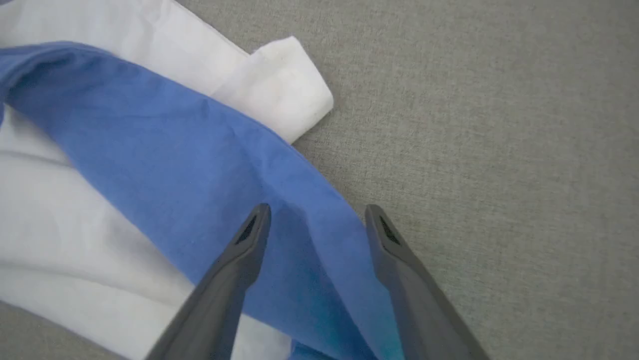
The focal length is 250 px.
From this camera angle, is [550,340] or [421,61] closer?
[550,340]

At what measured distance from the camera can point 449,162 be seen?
0.152 metres

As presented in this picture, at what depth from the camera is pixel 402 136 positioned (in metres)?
0.156

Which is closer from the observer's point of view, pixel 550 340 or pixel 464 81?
pixel 550 340

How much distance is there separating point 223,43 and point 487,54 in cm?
19.0

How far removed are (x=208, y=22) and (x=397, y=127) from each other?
16.2cm

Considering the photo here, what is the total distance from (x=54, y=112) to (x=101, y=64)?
0.041 meters

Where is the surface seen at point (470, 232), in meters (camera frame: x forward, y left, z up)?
(0.141, -0.088, -0.031)

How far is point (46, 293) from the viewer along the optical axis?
0.141m

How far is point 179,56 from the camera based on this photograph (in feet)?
0.565

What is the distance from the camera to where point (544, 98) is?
16.3 centimetres

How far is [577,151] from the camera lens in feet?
0.502

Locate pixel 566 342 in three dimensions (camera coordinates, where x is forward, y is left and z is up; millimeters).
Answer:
(127, -138, -90)

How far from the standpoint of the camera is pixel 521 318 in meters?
0.131

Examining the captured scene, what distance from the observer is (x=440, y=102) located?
16.2 centimetres

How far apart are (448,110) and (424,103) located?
1.6 centimetres

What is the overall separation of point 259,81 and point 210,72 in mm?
42

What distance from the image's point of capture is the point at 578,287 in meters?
0.133

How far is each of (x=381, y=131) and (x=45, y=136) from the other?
0.705 ft

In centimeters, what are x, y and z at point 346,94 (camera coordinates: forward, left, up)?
(16.4, -1.9, 5.6)
